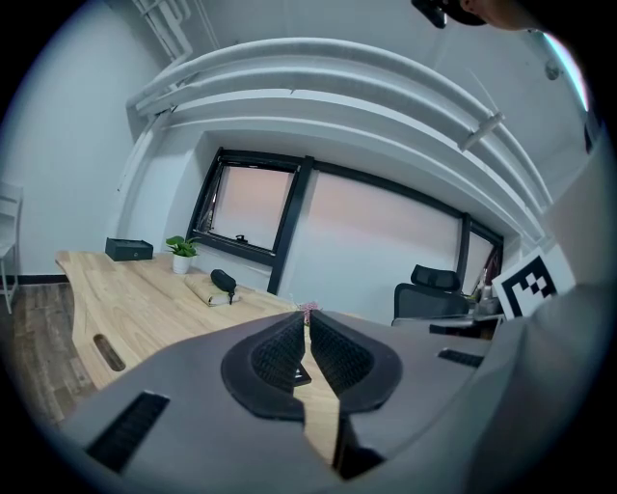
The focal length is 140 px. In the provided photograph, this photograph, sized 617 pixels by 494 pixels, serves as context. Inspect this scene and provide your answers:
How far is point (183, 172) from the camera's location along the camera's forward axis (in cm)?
87.3

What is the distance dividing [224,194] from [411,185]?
1.711m

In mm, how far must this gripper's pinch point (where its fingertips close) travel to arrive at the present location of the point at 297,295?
1092

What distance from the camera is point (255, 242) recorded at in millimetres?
1238

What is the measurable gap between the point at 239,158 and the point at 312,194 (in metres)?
0.759

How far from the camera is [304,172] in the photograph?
109.3cm

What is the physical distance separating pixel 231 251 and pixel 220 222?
0.390 meters

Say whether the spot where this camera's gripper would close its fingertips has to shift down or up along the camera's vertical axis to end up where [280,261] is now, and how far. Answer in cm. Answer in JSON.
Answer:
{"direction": "down", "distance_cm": 7.7}

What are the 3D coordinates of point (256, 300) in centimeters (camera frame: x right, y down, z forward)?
(-23.5, 26.5, 63.7)

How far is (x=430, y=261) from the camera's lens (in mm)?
1081

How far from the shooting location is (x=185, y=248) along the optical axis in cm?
60.6

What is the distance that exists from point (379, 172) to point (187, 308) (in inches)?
55.71

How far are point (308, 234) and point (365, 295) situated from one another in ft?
2.232

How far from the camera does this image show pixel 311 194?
117.2 cm

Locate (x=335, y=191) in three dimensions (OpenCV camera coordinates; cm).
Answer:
(23.2, -44.1, 116.3)

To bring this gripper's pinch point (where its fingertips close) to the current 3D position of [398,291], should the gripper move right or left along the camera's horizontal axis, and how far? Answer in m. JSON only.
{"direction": "right", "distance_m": 0.585}

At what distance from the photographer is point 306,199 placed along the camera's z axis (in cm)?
117.3

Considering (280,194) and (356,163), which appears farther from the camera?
(280,194)

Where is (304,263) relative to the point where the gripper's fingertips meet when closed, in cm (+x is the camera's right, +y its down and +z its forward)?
(-3.2, 10.3, 103.5)

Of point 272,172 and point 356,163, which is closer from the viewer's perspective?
point 356,163

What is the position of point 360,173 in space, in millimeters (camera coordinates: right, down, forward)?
(443, -596, 1109)

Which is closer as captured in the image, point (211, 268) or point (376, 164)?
point (376, 164)

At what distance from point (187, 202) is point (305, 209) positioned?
40.01 inches

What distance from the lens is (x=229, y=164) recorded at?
116.5 cm

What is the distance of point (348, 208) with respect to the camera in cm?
114.8
